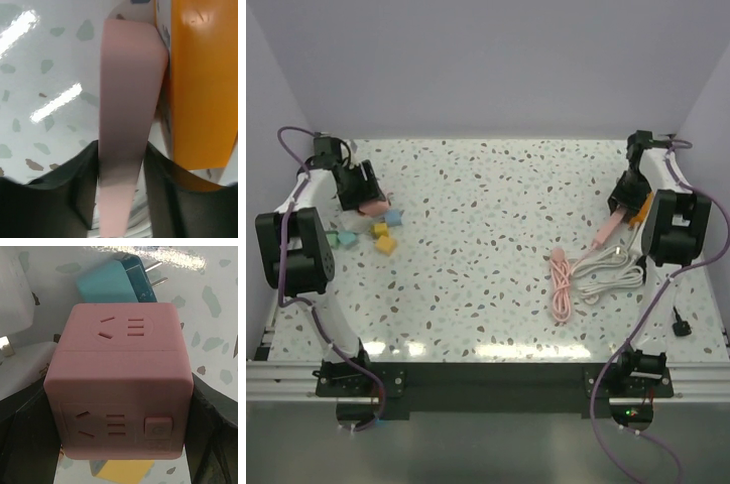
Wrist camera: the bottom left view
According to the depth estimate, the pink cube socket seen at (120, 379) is 10 centimetres from the camera.
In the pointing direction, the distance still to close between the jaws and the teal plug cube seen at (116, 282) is 5 centimetres.
